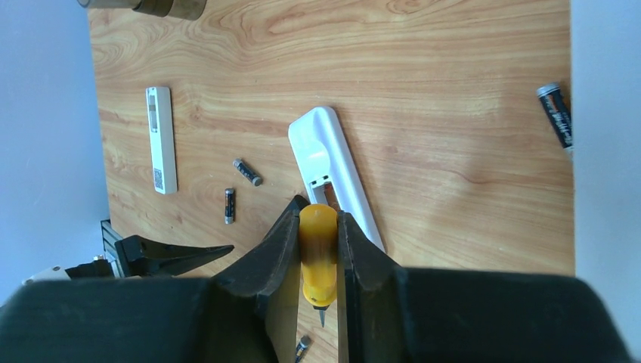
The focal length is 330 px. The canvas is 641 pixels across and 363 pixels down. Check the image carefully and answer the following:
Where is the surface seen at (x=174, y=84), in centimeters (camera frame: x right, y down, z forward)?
(-19.4, -13.0, 43.9)

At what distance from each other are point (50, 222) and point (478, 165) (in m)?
0.84

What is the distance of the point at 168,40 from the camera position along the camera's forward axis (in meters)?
0.43

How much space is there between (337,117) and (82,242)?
767 mm

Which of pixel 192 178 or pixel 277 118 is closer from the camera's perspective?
pixel 277 118

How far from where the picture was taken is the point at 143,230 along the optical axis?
596 mm

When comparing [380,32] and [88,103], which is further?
[88,103]

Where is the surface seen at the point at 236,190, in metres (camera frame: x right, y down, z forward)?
(-0.093, 0.012, 0.375)

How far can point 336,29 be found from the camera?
0.823 feet

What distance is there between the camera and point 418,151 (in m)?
0.22

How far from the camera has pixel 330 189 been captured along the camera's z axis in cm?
26.4

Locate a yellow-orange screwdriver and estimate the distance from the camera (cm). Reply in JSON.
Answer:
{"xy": [317, 258], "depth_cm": 13.5}

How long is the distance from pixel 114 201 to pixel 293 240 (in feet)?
2.39

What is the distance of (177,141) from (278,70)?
22.9cm

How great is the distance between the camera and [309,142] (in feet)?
0.85

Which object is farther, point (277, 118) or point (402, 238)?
point (277, 118)

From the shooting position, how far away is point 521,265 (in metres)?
0.19

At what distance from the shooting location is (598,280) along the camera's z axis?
0.16 metres
